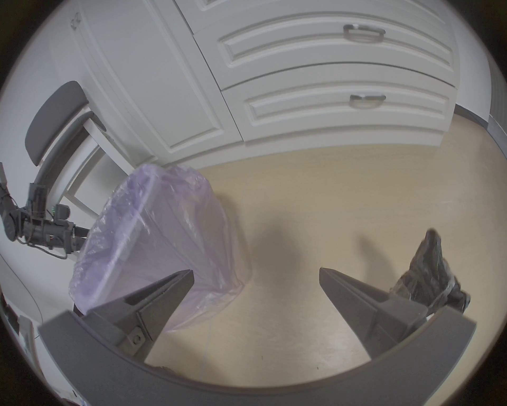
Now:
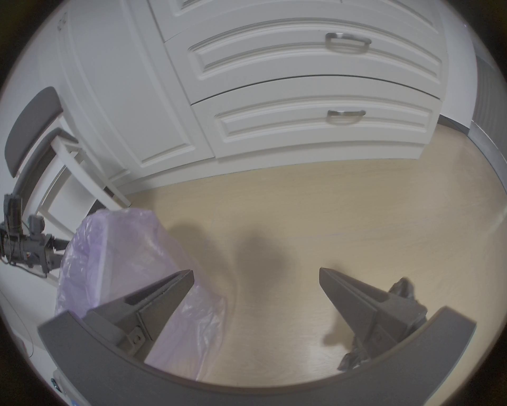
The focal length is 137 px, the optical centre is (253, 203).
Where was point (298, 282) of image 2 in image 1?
[324, 254]
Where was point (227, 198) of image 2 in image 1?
[255, 178]
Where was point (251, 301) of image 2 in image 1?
[278, 271]
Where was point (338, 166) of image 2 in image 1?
[361, 150]
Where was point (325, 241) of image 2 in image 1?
[350, 217]
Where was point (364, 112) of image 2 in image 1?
[385, 97]
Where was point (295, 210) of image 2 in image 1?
[321, 188]
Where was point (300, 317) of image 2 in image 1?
hidden
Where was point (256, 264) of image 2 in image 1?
[283, 236]
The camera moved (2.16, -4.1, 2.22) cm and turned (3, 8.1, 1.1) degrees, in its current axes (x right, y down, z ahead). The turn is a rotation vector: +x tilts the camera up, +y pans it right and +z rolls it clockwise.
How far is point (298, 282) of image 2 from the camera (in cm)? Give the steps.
Same point in image 1: (324, 254)
Lens distortion: too large to triangulate
Estimated depth ≈ 23.5 cm
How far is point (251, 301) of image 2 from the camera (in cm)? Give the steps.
Same point in image 1: (278, 271)
Lens distortion: too large to triangulate
Estimated depth ≈ 23.4 cm
